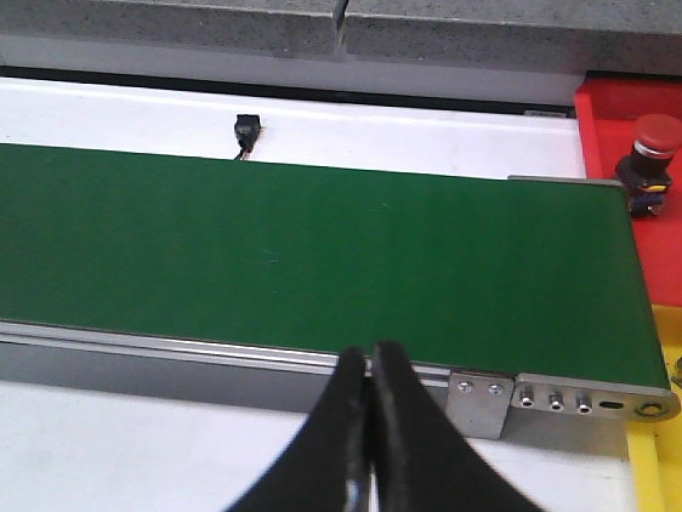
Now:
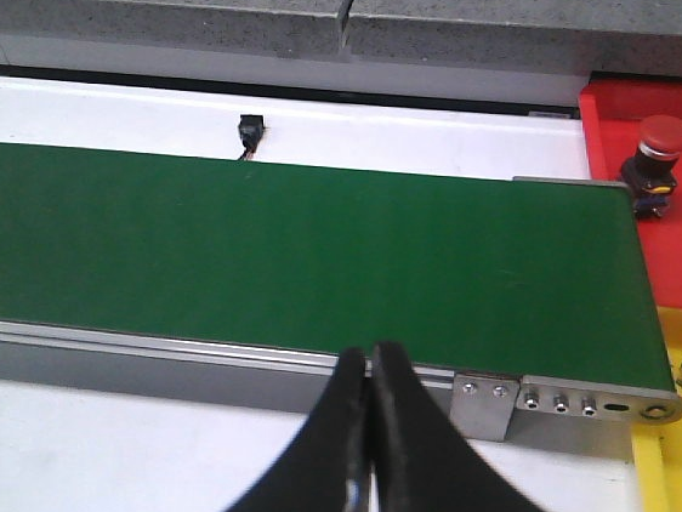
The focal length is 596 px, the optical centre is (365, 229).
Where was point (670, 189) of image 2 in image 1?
[665, 188]
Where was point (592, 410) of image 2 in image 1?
[587, 408]
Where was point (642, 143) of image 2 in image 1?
[637, 142]
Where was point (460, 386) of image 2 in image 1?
[456, 384]
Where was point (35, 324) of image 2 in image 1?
[31, 324]
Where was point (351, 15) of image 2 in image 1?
[346, 14]
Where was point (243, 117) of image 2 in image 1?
[239, 116]
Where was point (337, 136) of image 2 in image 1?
[334, 136]
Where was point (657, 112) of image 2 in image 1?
[652, 111]
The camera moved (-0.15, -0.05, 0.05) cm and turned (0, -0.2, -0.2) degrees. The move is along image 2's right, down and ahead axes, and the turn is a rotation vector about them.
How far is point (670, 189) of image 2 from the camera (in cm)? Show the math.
Same point in image 1: (665, 188)
Lens distortion: small
Without the rotation = (665, 188) rotated by (0, 0.2, 0.2) degrees = (668, 189)
Parallax in x = 668 - 670 = -2 px, too small to triangulate
Depth by eye: about 43.9 cm
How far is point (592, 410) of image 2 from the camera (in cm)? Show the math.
Same point in image 1: (587, 408)
Lens distortion: small
Without the rotation = (587, 408) rotated by (0, 0.2, 0.2) degrees = (589, 409)
Parallax in x = 589 - 592 = -3 px, too small to triangulate
Depth by eye: about 30.1 cm
